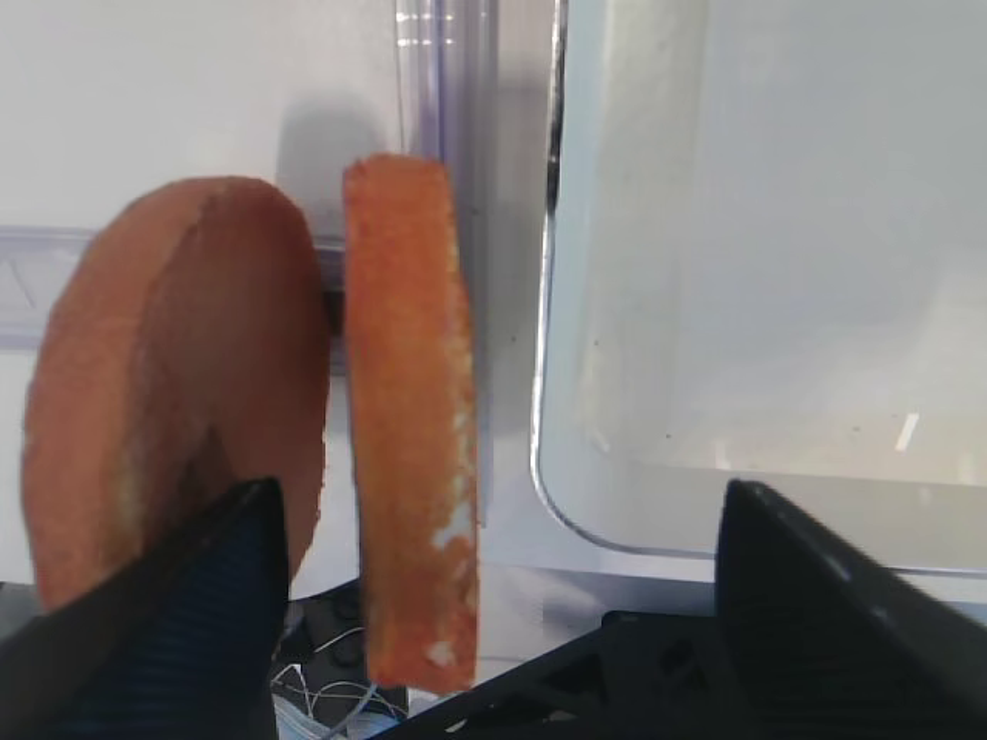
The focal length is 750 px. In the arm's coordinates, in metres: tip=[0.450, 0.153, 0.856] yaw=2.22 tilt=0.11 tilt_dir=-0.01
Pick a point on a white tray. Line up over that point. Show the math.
White tray: pixel (765, 276)
Where the gripper would land: (501, 509)
Offset right in the picture ≈ 0.060 m
Offset up in the picture ≈ 0.010 m
Picture right, in the arm's axes = (cos(yaw), sin(yaw)) = (cos(2.22), sin(2.22)) = (-0.605, 0.797)
Picture up, in the arm's axes = (-sin(yaw), cos(yaw)) = (-0.797, -0.605)
Move = offset right × picture right + offset up × picture up = 0.060 × (-0.605, 0.797) + 0.010 × (-0.797, -0.605) = (-0.044, 0.042) m
New position = tip + move = (0.450, 0.153) + (-0.044, 0.042) = (0.406, 0.195) m
Length of the move = √((-0.044)² + 0.042²) = 0.061 m
Already lined up (within 0.02 m)? 0.061 ≥ 0.02, so no
